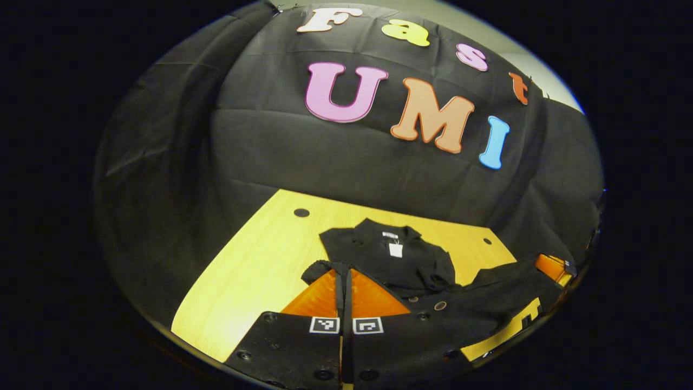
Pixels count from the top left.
the bench near (254, 260) or pixel (452, 88) in front ... the bench near (254, 260)
point-to-point distance the bench near (254, 260)–pixel (478, 211) ... 38.1in
pixel (478, 211) z distance from camera ... 27.3in
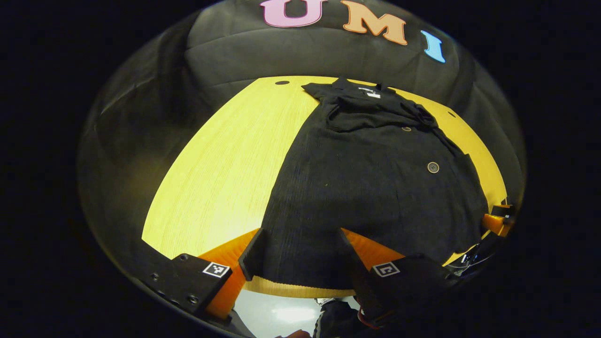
pixel (359, 273) or the black buttoned cardigan near (375, 188) in front ... pixel (359, 273)
point-to-point distance the yellow wooden desk near (225, 174)–the black buttoned cardigan near (375, 188) ... 7.7in
the yellow wooden desk near (225, 174) z distance from camera ... 7.2in
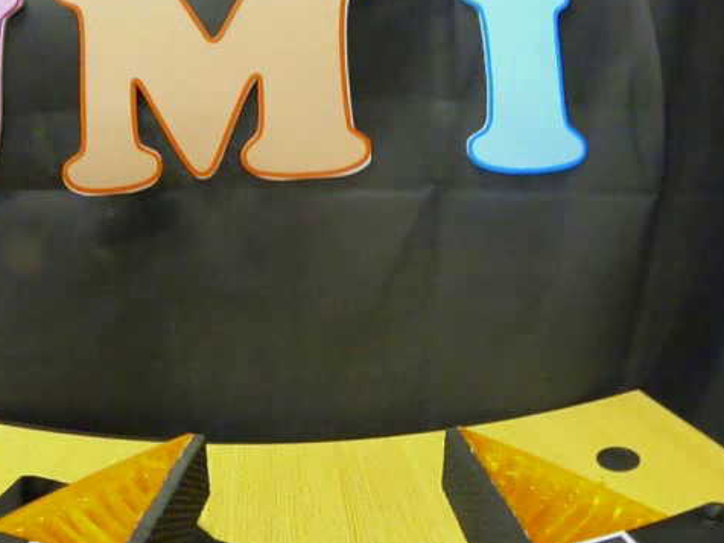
point-to-point distance pixel (81, 330)–pixel (700, 32) ... 40.6in
pixel (554, 38) z distance from camera ... 21.8in
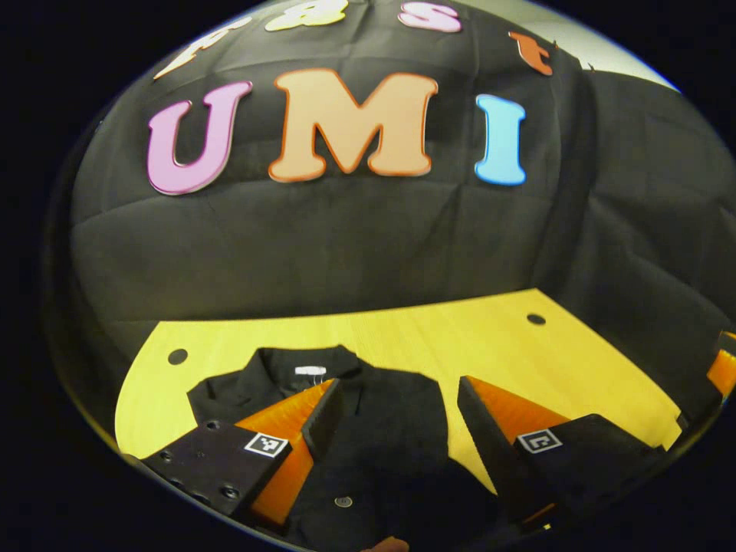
point-to-point distance the black collared garment near (384, 418)–pixel (543, 299) ... 24.3in
the black collared garment near (384, 418) z distance from camera ... 10.6in
